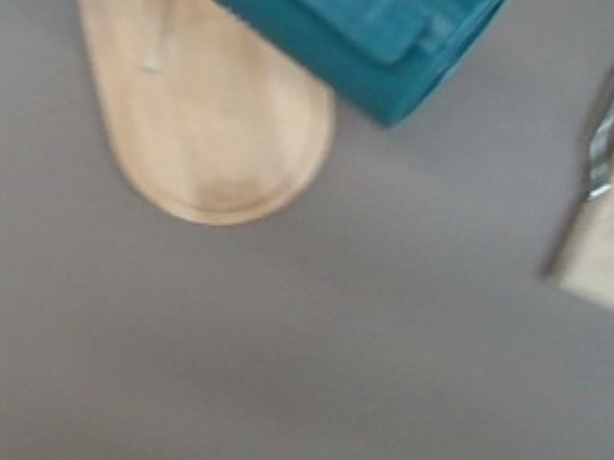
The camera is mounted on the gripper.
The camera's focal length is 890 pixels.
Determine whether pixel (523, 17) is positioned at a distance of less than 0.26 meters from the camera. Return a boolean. False
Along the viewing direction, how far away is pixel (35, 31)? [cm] 51.9 centimeters
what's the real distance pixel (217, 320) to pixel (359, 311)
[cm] 9.5 centimeters
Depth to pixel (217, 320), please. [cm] 57.9 centimeters
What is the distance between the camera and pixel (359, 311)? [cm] 60.2 centimeters
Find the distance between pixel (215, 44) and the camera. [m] 0.536 meters
